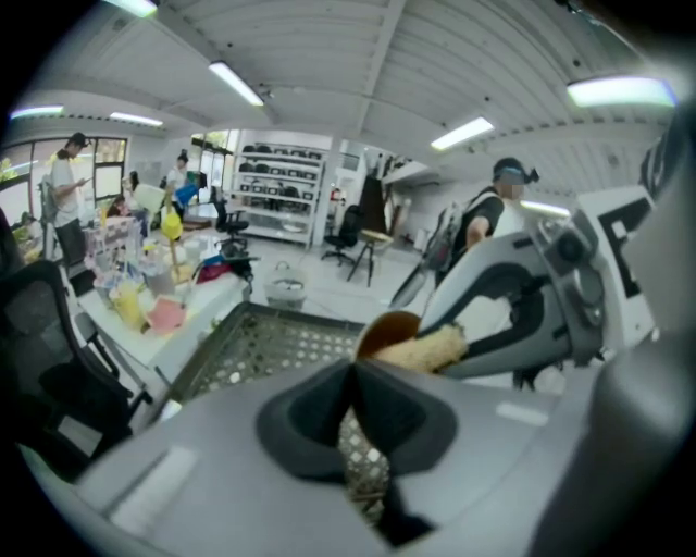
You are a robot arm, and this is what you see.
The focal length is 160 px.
### How far from the camera would you say the basket at column 261, row 349 is?
about 46 cm

### Quick one: depth of the spot at column 377, row 250?
about 236 cm

### Guess how far the bowl at column 385, row 329 is from the lens.
about 14 cm

### Figure out the depth difference between the spot at column 410, row 193 and the closer spot at column 324, row 248
about 126 cm

### Can you tell how far the scrubber at column 425, row 351 is from the camera?
about 9 cm

### I want to know how far the spot at column 335, row 169 is from the camera.
about 318 cm

